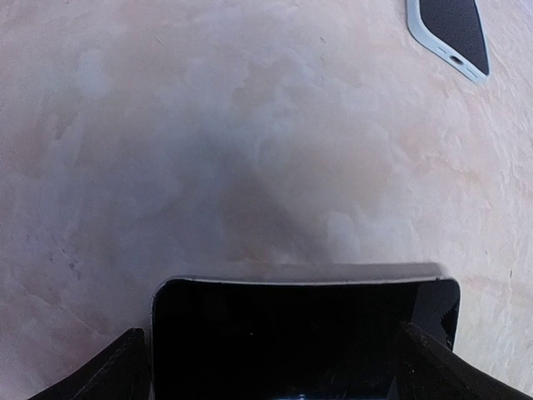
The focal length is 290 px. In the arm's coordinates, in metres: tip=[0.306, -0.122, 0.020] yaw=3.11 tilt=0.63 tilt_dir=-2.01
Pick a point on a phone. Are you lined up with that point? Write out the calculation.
Phone: pixel (446, 27)
Where the gripper would land if lowered vertically: (263, 337)
Gap right in the image ≈ 0.125 m
Gap up in the image ≈ 0.168 m
Image right, in the arm's axes = (cos(yaw), sin(yaw)) = (cos(3.11), sin(3.11)) = (-1.000, 0.032)
Image up, in the arm's axes = (-sin(yaw), cos(yaw)) = (-0.032, -1.000)
Move = gap right × image right + gap up × image up = 0.125 × (-1.000, 0.032) + 0.168 × (-0.032, -1.000) = (-0.130, -0.164) m
Target = tip + move = (0.306, -0.122) + (-0.130, -0.164) = (0.176, -0.286) m
Distance to move = √((-0.130)² + (-0.164)²) = 0.209 m
Lined up (within 0.02 m)? 0.209 ≥ 0.02, so no
